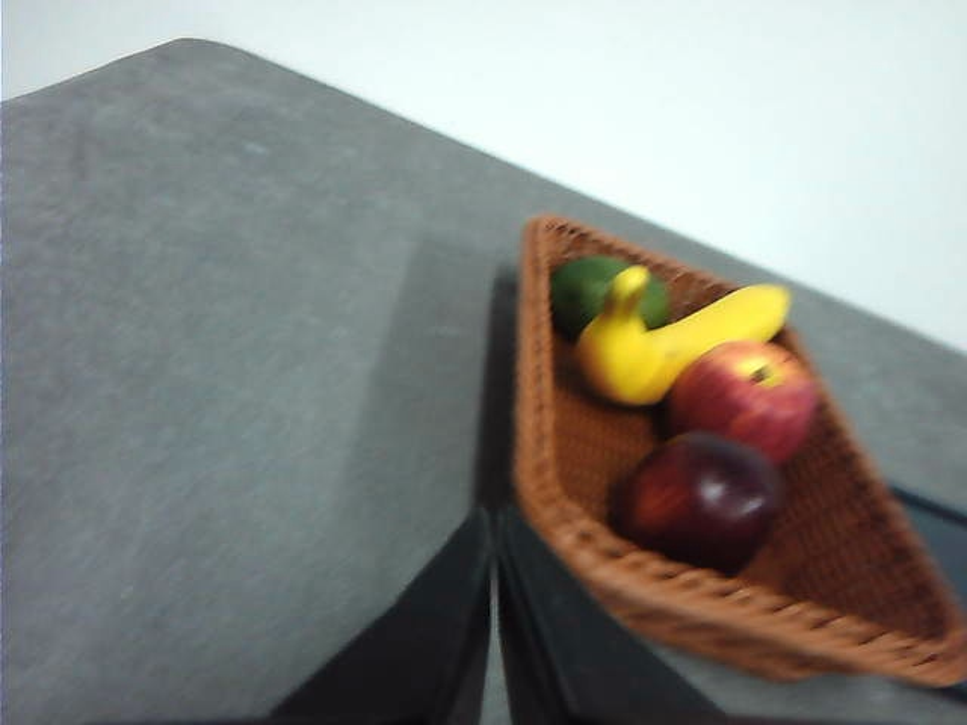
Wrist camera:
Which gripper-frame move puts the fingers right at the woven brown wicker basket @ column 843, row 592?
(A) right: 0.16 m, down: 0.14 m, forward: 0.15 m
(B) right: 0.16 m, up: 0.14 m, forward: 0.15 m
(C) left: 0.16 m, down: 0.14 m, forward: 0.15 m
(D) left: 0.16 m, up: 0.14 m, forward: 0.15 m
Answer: A
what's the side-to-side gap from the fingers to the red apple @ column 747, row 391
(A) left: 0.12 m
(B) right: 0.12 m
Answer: B
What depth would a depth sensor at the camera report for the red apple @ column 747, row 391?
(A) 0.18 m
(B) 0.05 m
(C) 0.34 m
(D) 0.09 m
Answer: C
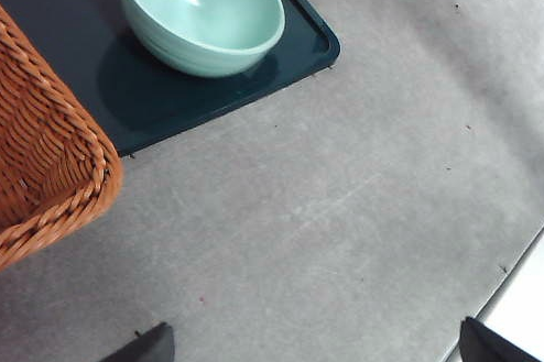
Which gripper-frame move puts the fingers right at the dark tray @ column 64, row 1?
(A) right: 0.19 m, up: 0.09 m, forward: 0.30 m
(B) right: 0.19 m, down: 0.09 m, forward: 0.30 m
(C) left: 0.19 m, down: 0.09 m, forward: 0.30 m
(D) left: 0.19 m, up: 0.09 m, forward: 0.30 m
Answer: D
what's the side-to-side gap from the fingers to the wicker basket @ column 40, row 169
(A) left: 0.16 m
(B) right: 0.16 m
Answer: A
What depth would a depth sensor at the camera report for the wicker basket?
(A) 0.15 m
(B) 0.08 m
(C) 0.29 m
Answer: C
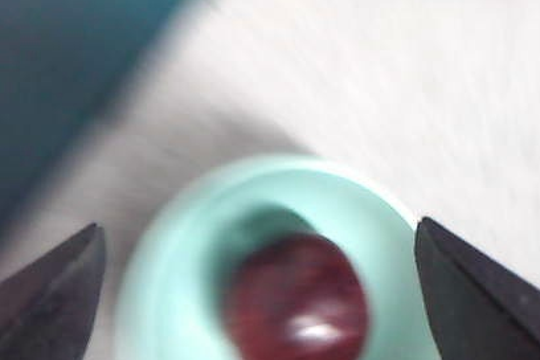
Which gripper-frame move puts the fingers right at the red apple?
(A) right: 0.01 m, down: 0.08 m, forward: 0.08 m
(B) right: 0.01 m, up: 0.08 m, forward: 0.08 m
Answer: A
